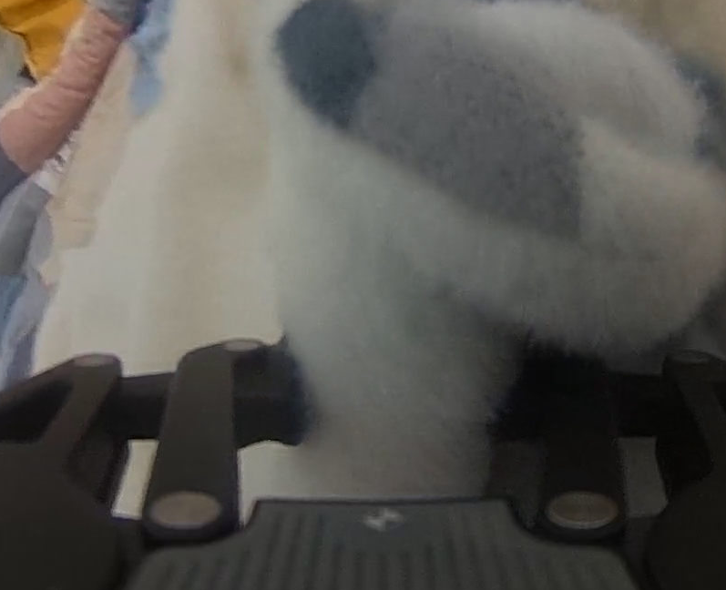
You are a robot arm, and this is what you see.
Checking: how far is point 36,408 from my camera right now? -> Around 8.4 cm.
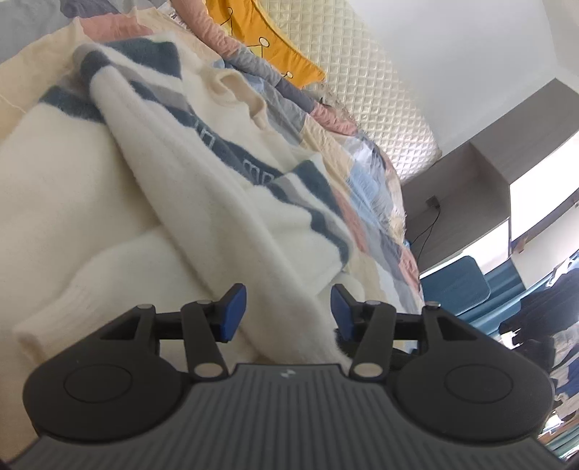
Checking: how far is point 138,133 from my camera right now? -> Around 17.9 cm.
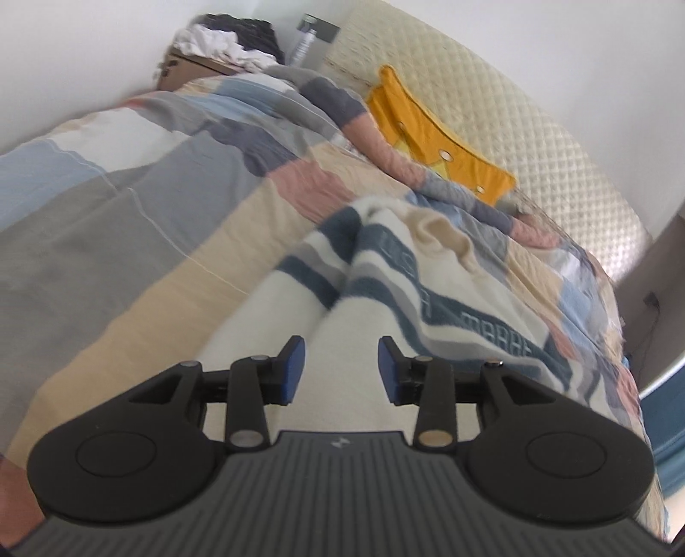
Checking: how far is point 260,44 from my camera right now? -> Around 110.5 cm.
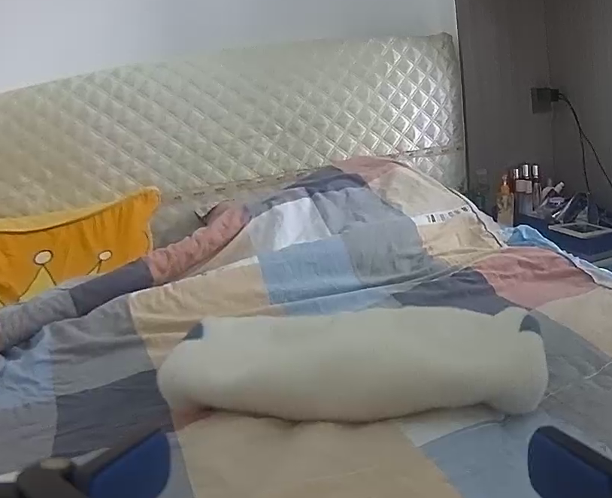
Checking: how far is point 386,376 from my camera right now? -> Around 59.0 cm.
